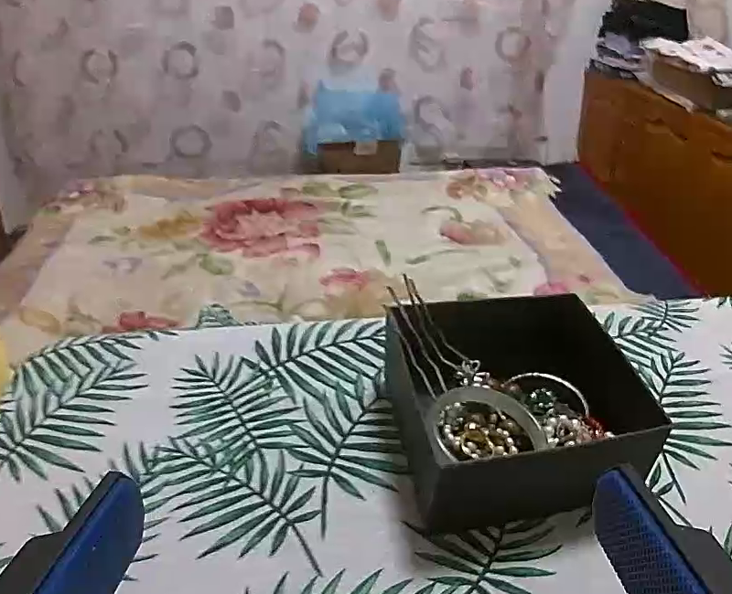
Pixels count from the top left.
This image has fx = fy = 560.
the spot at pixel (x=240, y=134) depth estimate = 2.06 m
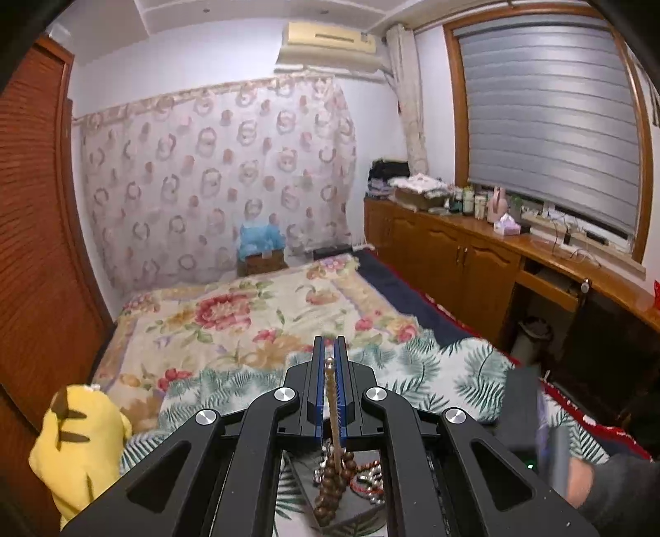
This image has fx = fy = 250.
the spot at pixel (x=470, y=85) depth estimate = 1.27 m
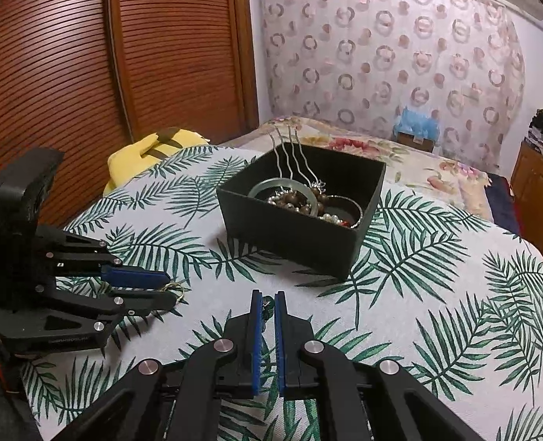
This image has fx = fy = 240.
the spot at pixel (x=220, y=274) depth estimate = 0.21 m
